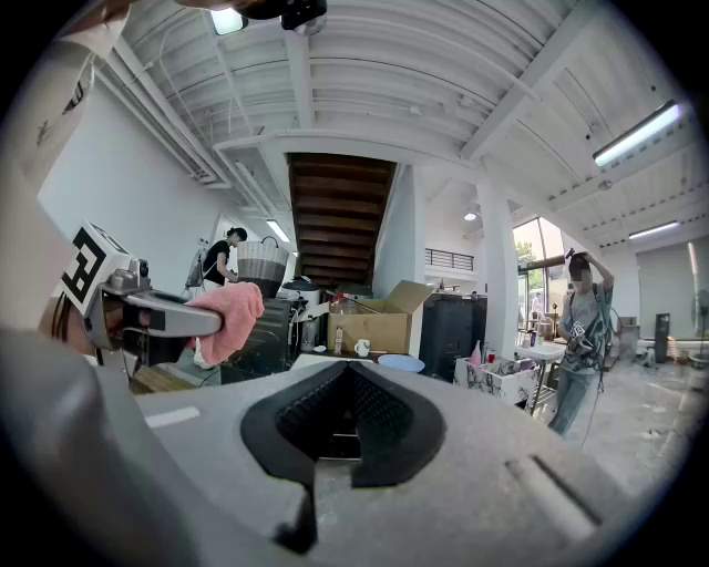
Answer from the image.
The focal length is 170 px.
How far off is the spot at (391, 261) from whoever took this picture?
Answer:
2084 millimeters
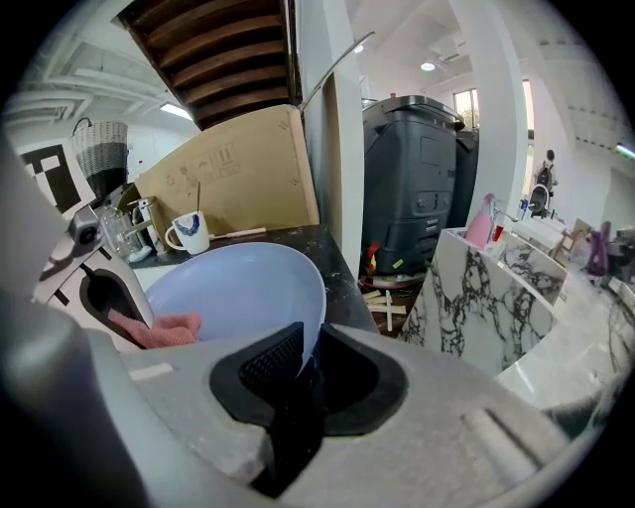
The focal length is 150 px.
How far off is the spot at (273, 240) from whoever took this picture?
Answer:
344 millimeters
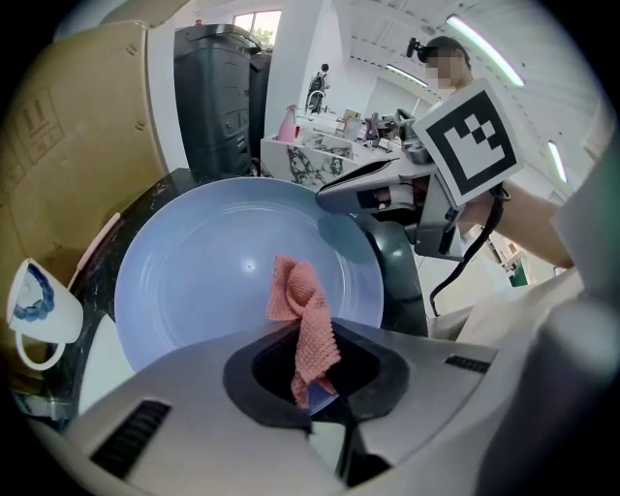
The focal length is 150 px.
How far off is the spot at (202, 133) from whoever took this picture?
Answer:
470 millimeters
